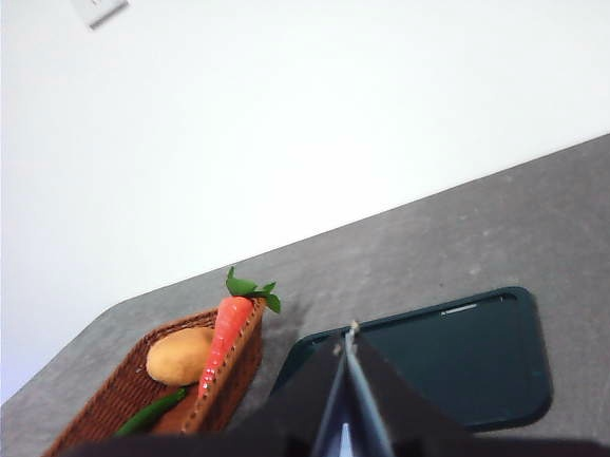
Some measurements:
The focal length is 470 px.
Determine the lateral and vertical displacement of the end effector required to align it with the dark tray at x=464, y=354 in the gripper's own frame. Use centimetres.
10.5 cm right, 16.5 cm down

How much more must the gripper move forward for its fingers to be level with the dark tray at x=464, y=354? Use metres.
0.256 m

